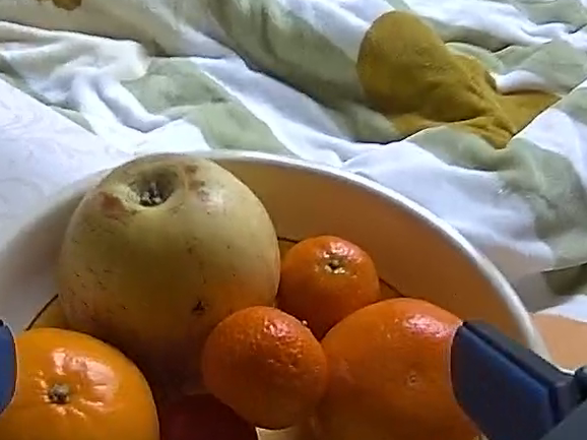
If the image were spun a whole turn in its own plane, would the small mandarin near [264, 367] lie to the left or right of the big yellow-green apple near [166, 252]?
(1) right
(2) left
1

If the photo were a map with north at the top, would the small mandarin near [264, 367] be south of the big yellow-green apple near [166, 252]?
(1) yes
(2) no
1

From the camera's view, which of the two is not the rightmost: the small mandarin near [264, 367] or the big yellow-green apple near [166, 252]?
(1) the big yellow-green apple
(2) the small mandarin
1

From the viewpoint of someone looking back toward the camera, is the cream bowl near [420, 217] on their right or left?
(1) left
(2) right
1

